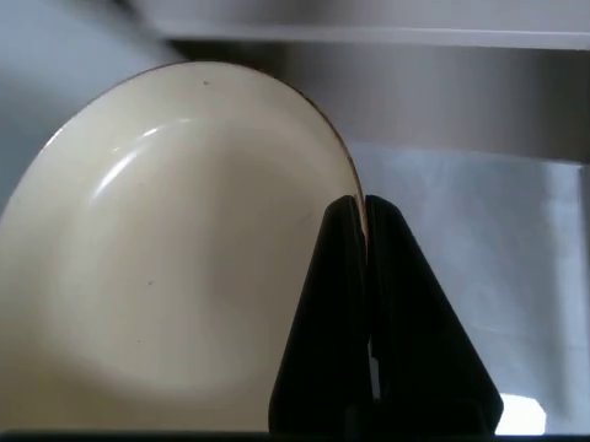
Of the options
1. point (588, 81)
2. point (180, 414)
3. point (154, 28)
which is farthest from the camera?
point (588, 81)

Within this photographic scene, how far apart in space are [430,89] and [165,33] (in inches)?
13.42

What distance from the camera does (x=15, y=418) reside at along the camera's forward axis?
14.0 centimetres

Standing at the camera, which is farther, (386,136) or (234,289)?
(386,136)

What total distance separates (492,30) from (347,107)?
0.316 metres

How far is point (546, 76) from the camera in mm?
464

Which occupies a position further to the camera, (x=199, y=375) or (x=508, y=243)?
(x=508, y=243)

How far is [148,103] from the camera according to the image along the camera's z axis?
17.0cm

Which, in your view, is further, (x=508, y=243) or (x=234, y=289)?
(x=508, y=243)

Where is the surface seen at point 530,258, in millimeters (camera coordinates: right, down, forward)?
(351, 56, 573)

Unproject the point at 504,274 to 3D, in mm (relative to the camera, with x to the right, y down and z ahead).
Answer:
(316, 81, 584)

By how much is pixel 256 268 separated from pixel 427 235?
1.703 ft

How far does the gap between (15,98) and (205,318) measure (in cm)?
46.0

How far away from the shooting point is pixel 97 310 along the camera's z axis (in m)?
0.164

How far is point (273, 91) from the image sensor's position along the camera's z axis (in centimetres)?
14.8

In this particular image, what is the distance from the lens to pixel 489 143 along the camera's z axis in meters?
0.487

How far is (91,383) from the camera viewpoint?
152mm

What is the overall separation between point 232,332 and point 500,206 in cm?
55.4

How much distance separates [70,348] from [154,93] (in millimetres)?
102

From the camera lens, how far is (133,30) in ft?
0.918

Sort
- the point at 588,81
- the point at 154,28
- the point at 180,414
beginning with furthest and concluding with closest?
1. the point at 588,81
2. the point at 154,28
3. the point at 180,414

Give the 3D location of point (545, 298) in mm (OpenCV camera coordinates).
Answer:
(368, 115, 563)

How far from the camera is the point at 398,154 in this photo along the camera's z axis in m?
0.649
